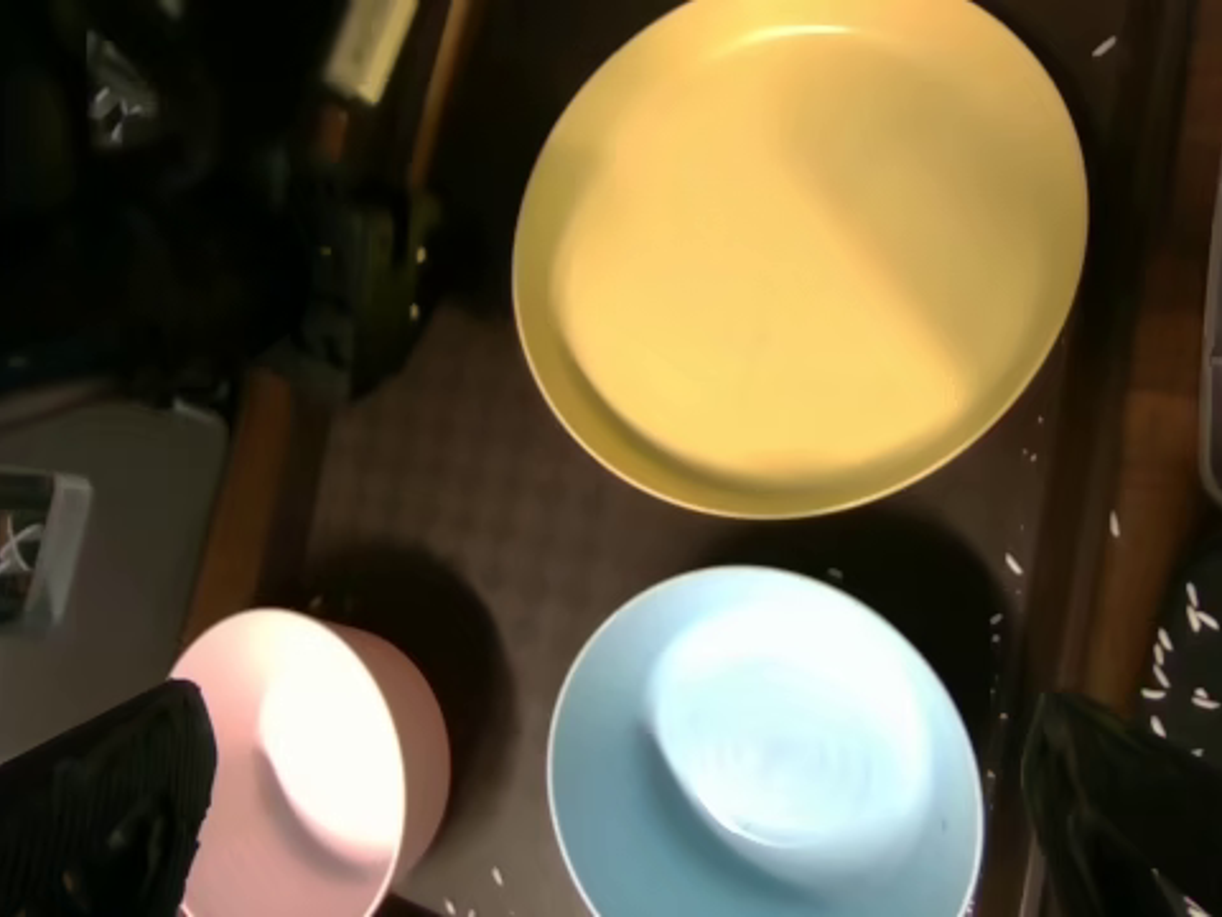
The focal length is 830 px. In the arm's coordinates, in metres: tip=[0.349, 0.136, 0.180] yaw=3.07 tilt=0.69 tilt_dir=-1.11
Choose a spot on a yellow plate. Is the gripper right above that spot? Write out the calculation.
Yellow plate: at (800, 238)
Where the gripper would land: (830, 649)
Error right in the image ≈ -0.006 m
Error up in the image ≈ 0.137 m
Image right, in the arm's axes = (cos(yaw), sin(yaw)) = (cos(3.07), sin(3.07)) = (-0.997, 0.072)
Image up, in the arm's axes = (-sin(yaw), cos(yaw)) = (-0.072, -0.997)
Move = error right * image right + error up * image up = -0.006 * (-0.997, 0.072) + 0.137 * (-0.072, -0.997) = (-0.004, -0.137) m
Target = tip + move = (0.349, 0.136) + (-0.004, -0.137) = (0.345, -0.001) m
Distance to move = sqrt((-0.004)^2 + (-0.137)^2) = 0.137 m
Lined up (within 0.02 m)? 0.137 >= 0.02, so no
